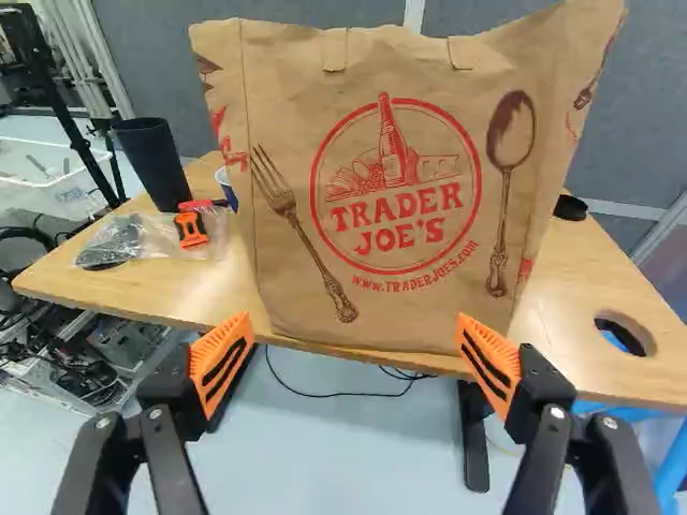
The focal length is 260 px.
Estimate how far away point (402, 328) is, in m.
0.305
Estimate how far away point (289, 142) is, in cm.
24.7
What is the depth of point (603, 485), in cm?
8.4
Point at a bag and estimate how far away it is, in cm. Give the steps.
Pixel: (397, 158)
Endpoints: (407, 30), (424, 350)
Size in pixels = √((424 - 407)² + (350 - 30)²) = 320 px
Physical size ≈ 32.4 cm
Distance = focal length · physical size / size in pixels = 260 · 32.4 / 320 = 26.3 cm
